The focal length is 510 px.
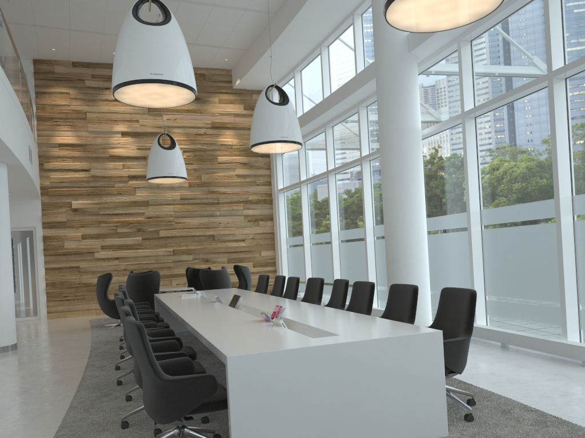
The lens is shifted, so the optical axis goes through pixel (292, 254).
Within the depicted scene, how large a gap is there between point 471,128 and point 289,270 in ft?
26.4

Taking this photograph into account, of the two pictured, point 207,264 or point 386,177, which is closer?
point 386,177

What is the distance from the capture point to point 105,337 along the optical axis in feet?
29.9

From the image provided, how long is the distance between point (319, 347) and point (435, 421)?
102 centimetres

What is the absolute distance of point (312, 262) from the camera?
1309cm

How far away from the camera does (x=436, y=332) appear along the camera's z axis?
11.4 feet

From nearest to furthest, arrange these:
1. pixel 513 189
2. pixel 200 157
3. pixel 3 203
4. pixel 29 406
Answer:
pixel 29 406 < pixel 513 189 < pixel 3 203 < pixel 200 157

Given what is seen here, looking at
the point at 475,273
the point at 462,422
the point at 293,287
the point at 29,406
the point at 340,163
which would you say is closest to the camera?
the point at 462,422

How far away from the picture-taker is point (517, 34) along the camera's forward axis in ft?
20.8

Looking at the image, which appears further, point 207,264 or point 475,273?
point 207,264

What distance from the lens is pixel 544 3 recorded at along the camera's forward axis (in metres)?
5.70

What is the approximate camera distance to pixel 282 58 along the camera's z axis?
40.9 feet

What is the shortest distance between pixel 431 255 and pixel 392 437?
546cm

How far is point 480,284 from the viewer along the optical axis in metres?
7.18

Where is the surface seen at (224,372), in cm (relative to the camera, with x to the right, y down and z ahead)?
(-78, 136, 581)

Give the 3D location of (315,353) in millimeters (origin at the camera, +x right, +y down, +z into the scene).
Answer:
(141, 625, 3168)

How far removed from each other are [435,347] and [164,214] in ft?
37.6

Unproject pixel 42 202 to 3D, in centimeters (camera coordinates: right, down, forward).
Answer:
(-642, -133, 1301)

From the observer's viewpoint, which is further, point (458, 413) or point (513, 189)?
point (513, 189)

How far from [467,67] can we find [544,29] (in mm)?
1339

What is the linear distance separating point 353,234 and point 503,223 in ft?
14.7

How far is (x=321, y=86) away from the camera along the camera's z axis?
12.1m

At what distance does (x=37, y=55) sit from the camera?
12.8 metres
